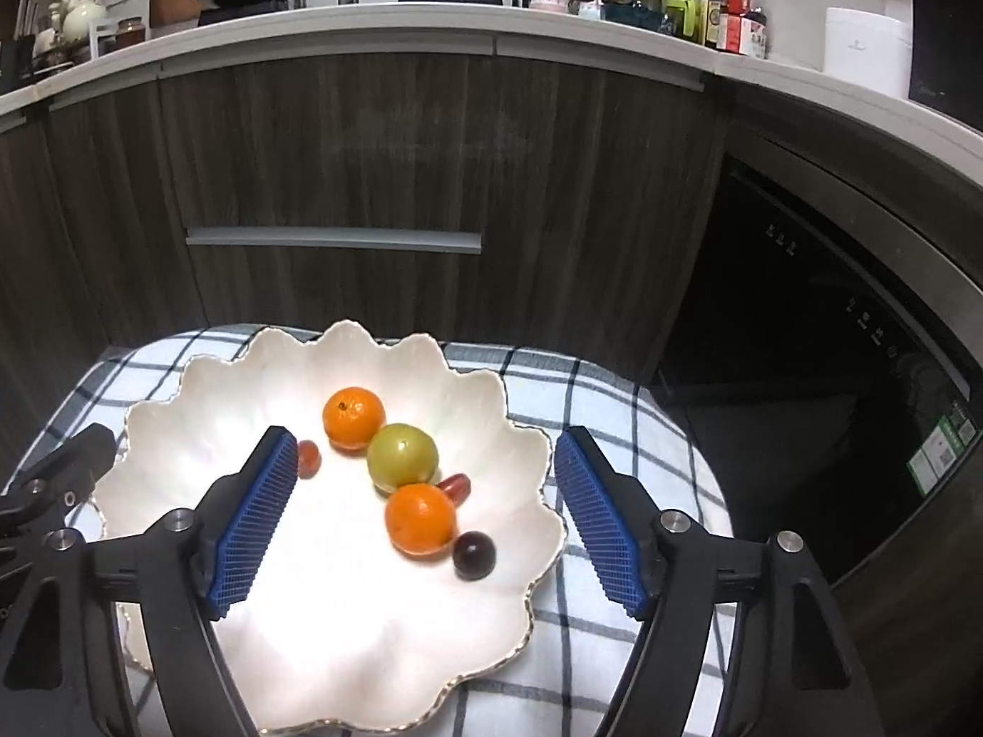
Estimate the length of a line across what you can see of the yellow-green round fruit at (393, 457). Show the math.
Actual size ≈ 4.7 cm
Endpoints: (367, 466), (436, 445)
Size in pixels = √((436 - 367)² + (466 - 445)²) = 72 px
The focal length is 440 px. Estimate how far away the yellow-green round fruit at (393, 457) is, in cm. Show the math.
Distance from the camera = focal length · actual size / size in pixels = 440 · 4.7 / 72 = 28.7 cm
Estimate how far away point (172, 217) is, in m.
0.77
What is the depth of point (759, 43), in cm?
50.7
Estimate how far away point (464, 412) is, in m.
0.30
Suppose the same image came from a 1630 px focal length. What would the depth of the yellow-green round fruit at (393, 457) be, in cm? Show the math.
Distance from the camera = focal length · actual size / size in pixels = 1630 · 4.7 / 72 = 106.4 cm
